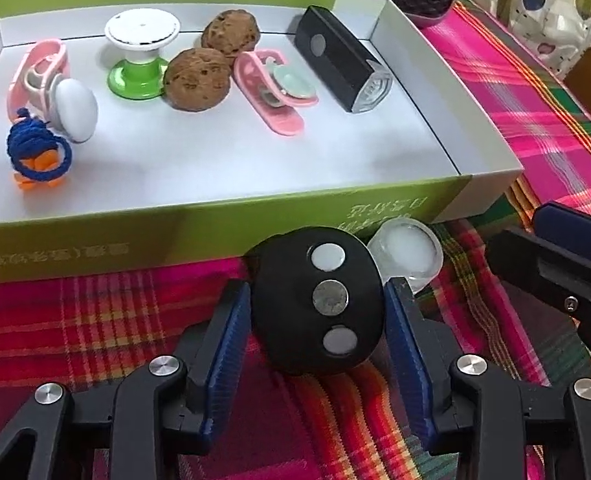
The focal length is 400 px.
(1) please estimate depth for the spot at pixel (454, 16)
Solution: 12.9 in from the camera.
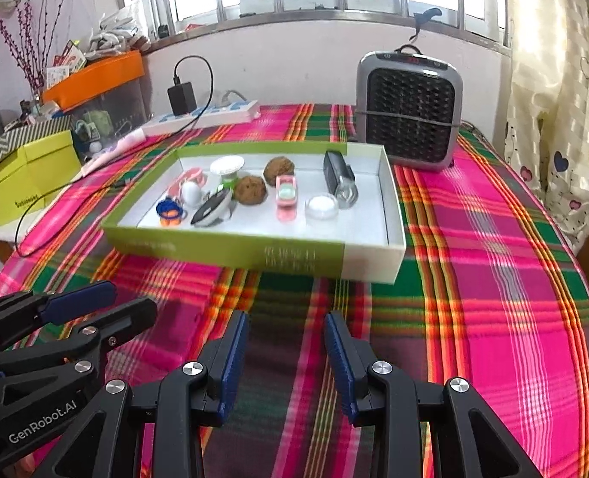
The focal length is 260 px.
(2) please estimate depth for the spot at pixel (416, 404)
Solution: 2.3 in from the camera.
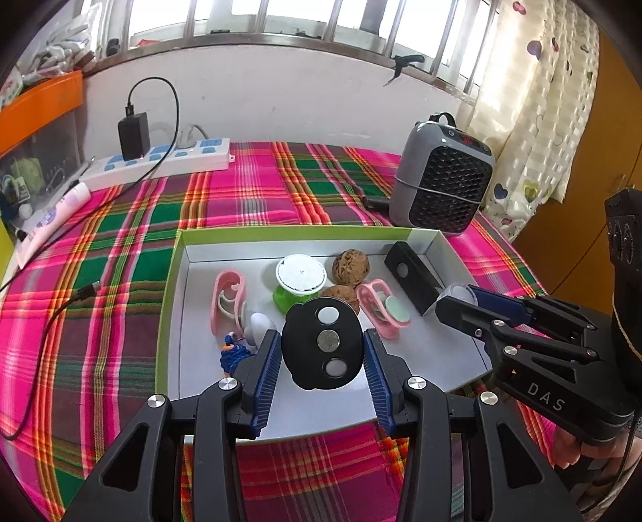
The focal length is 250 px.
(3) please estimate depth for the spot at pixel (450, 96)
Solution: 18.0 in from the camera.
